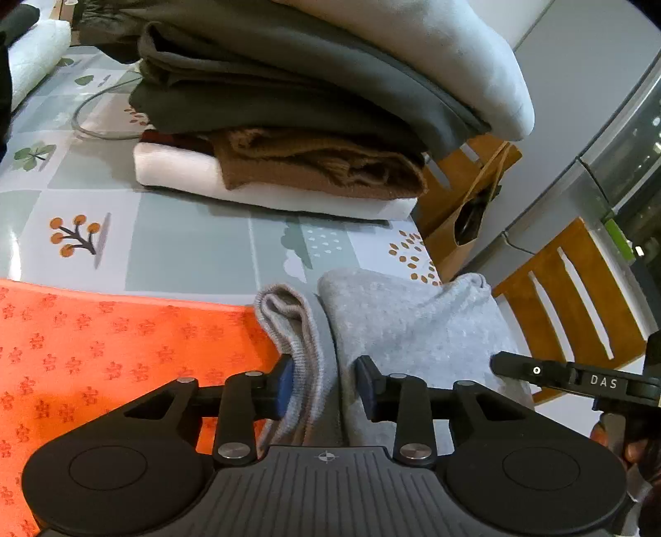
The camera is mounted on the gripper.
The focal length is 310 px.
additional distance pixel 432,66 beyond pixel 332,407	26 millimeters
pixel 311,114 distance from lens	190 millimeters
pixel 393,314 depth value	172 millimeters
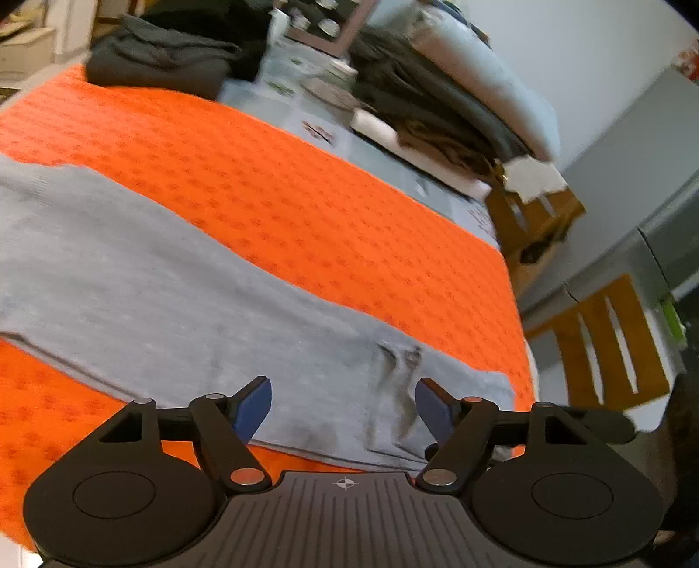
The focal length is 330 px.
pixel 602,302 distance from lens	808 millimeters
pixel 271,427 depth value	200 millimeters
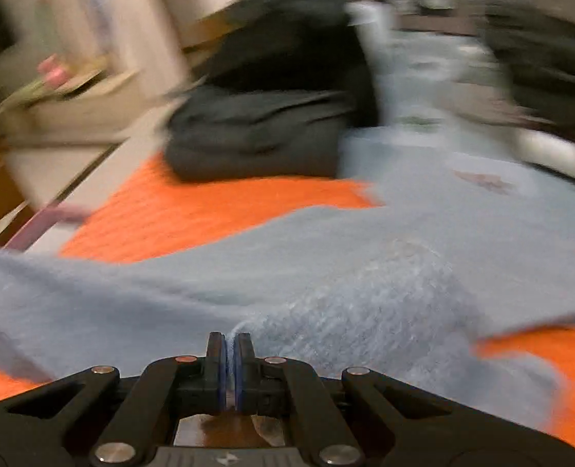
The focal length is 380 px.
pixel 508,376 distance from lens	222 millimeters
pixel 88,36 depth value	2428 millimeters
